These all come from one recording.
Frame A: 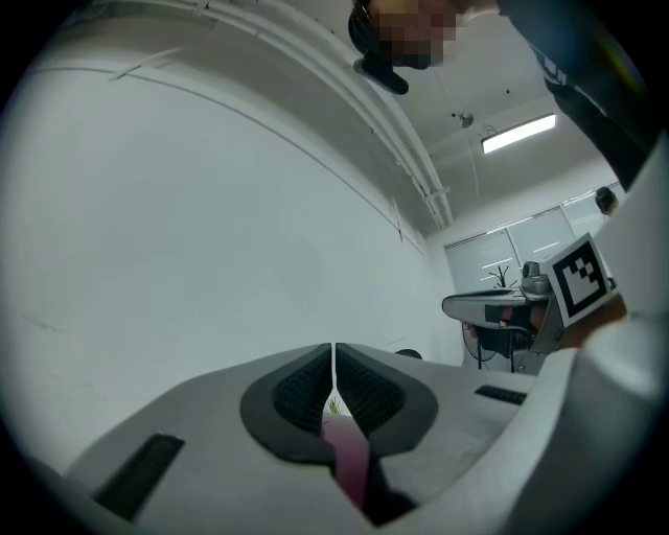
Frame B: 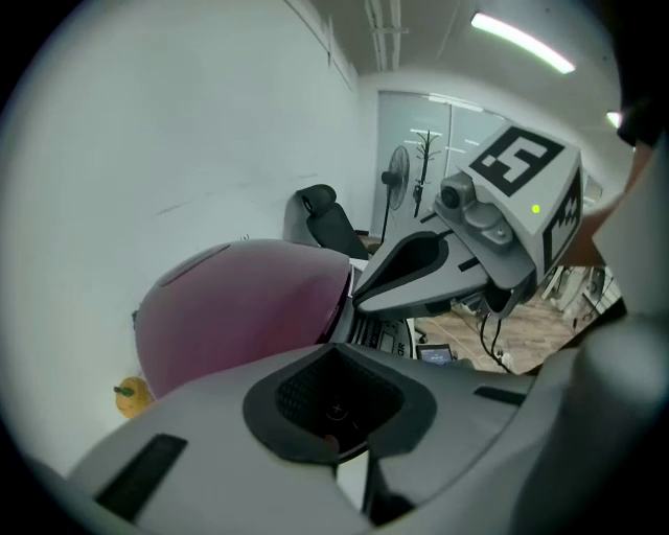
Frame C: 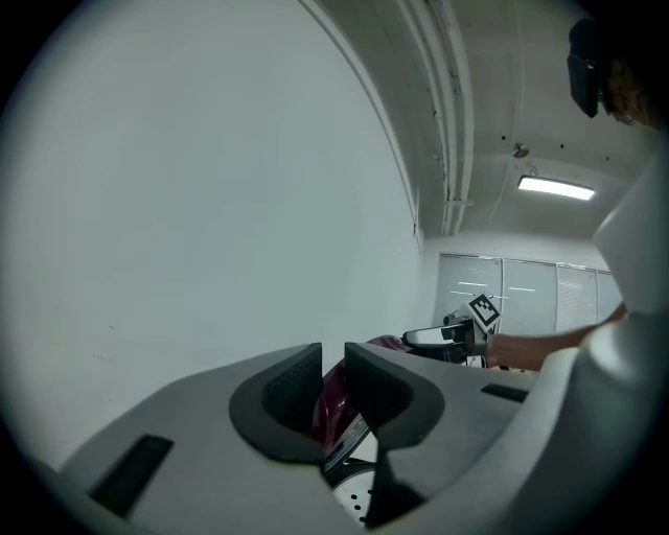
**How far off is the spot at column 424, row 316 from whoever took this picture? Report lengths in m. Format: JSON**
{"value_m": 2.17}

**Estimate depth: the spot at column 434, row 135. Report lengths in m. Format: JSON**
{"value_m": 1.52}

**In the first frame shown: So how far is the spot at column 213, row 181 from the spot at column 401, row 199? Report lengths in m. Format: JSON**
{"value_m": 2.33}

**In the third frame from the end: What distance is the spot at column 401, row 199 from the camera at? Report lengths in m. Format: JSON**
{"value_m": 2.12}

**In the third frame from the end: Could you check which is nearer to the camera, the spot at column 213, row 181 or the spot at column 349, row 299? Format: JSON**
{"value": "spot at column 213, row 181"}

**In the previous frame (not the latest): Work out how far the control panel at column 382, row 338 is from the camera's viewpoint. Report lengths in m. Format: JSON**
{"value_m": 0.12}

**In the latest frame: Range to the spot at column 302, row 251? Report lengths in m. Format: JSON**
{"value_m": 0.31}

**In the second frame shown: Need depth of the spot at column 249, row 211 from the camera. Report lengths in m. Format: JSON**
{"value_m": 0.53}

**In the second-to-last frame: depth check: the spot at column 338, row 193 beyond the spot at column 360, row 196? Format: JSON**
{"value": false}

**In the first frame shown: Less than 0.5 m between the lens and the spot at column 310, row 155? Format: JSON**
{"value": false}

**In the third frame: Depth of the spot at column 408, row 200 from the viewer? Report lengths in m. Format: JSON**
{"value_m": 1.17}

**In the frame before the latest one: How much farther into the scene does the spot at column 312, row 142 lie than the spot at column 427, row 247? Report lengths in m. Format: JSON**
{"value_m": 0.71}

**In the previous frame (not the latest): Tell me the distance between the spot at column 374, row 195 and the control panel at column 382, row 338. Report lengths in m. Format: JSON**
{"value_m": 2.58}

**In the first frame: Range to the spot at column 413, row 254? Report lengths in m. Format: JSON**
{"value_m": 1.75}

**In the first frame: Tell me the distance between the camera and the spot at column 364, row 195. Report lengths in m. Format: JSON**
{"value_m": 1.21}

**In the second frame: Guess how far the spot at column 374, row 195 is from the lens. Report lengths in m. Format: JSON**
{"value_m": 2.32}

